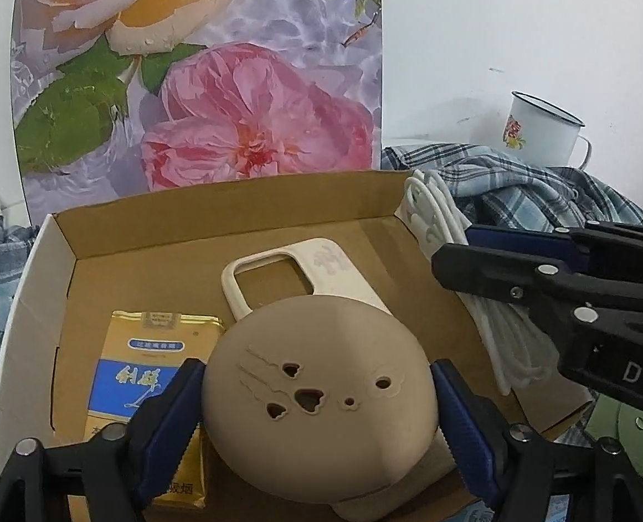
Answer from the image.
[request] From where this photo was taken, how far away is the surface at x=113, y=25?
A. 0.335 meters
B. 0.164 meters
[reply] B
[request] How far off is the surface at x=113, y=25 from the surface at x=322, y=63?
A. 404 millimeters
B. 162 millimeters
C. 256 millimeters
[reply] B
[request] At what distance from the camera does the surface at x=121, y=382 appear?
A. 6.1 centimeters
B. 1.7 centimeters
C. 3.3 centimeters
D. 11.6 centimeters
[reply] D
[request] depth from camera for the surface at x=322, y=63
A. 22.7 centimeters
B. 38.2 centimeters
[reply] A
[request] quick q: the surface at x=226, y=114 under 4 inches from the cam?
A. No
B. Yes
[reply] A
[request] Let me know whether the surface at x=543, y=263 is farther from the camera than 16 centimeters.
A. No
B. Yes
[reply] A
